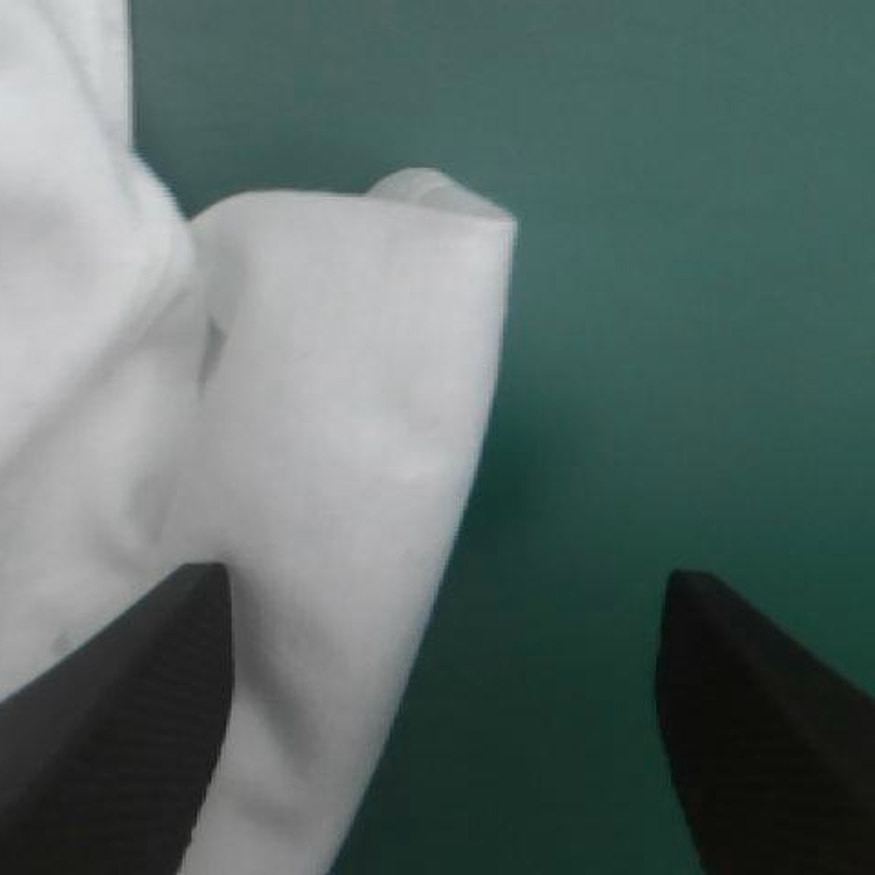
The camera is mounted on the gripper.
- the T-shirt at 330,456 lateral displacement from the gripper axis: 0.7 inches left
- hand-cam up/down offset from the gripper axis to the T-shirt at 330,456: 0.8 inches up
- gripper advance to level with the T-shirt at 330,456: 0.5 inches
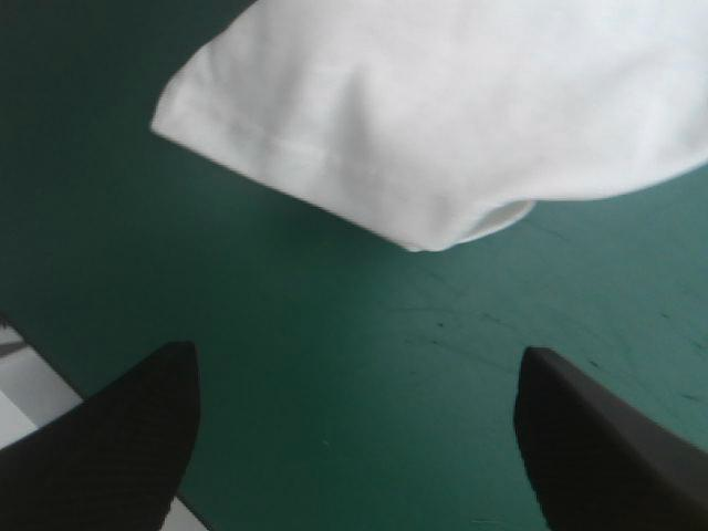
- the T-shirt at 443,121 lateral displacement from the gripper axis: 1.3 inches right
- hand-cam up/down offset from the gripper axis to the T-shirt at 443,121: 1.7 inches up
- gripper advance to level with the T-shirt at 443,121: 4.1 inches
